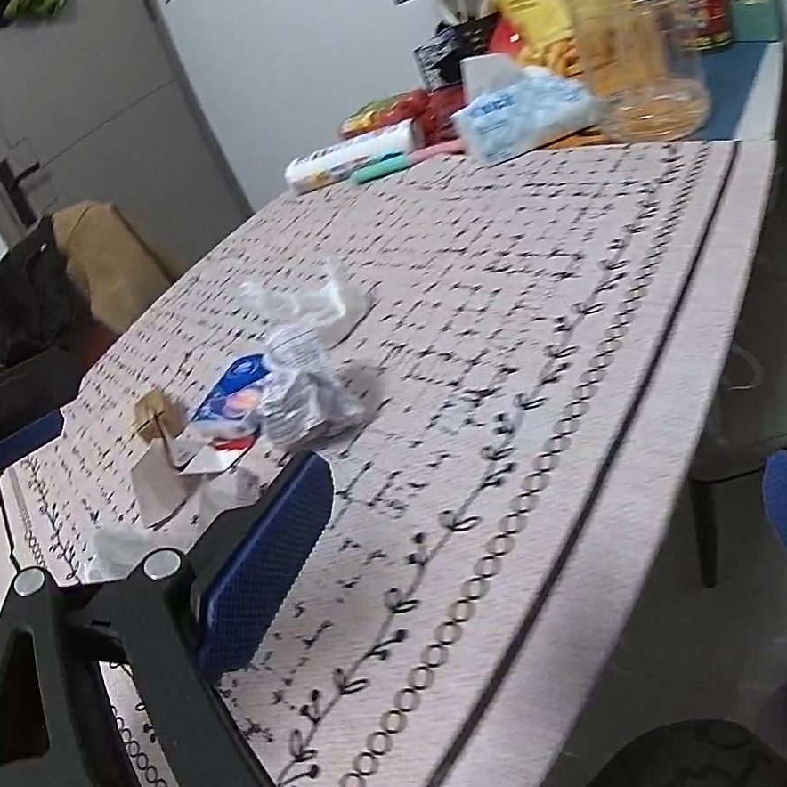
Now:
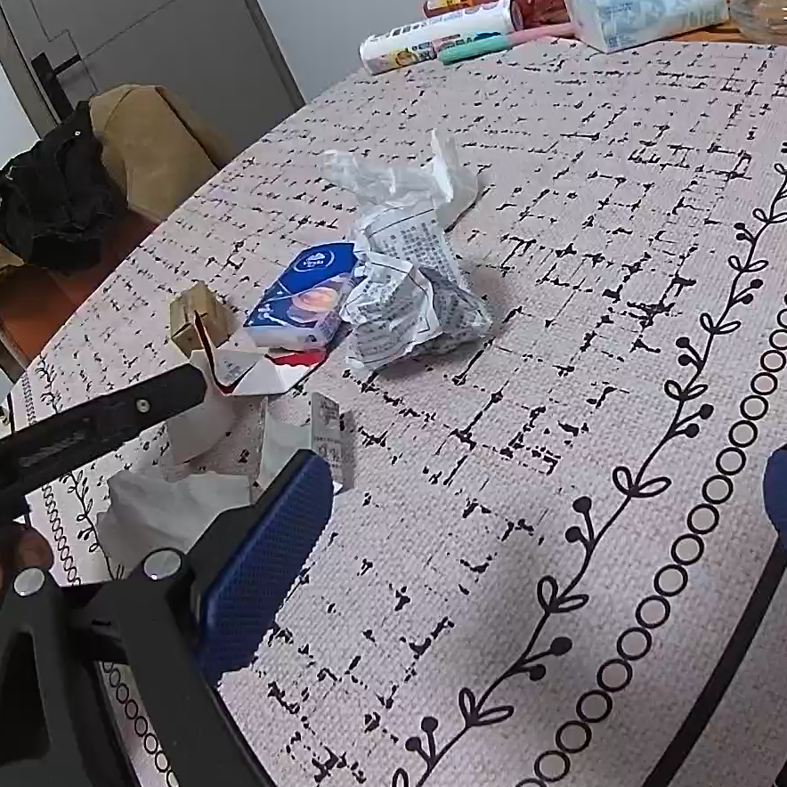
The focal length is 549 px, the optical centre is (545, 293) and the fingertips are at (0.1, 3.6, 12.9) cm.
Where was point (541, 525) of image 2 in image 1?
[391, 553]
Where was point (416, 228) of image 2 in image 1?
[302, 344]
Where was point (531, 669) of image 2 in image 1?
[381, 653]
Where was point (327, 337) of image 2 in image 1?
[253, 427]
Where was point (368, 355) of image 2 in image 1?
[275, 439]
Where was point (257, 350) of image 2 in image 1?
[203, 439]
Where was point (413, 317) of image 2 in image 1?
[304, 409]
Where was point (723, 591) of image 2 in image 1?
[510, 596]
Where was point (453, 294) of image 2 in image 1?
[331, 391]
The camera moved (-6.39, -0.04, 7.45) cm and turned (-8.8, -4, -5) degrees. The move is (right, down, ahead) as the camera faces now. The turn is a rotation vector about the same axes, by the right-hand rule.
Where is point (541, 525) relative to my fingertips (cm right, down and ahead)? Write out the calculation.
In image 1: (391, 553)
Lens distortion: too large to triangulate
Depth ≈ 17.9 cm
Right of the camera ≈ -0.1 cm
Down from the camera ≈ 8.1 cm
From the fingertips = (right, down, depth) - fingertips = (-0.1, 8.1, 17.9) - (0.1, 3.6, 12.9) = (-0.2, 4.5, 5.0) cm
Would the fingertips close on that exact spot? no
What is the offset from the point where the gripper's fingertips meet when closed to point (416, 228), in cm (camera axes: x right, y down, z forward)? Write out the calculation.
In image 1: (302, 344)
Lens distortion: too large to triangulate
Depth ≈ 22.6 cm
Right of the camera ≈ -5.5 cm
Down from the camera ≈ -2.8 cm
From the fingertips = (right, down, depth) - fingertips = (-5.5, -2.8, 22.6) - (0.1, 3.6, 12.9) = (-5.6, -6.4, 9.7) cm
Would the fingertips close on that exact spot? no
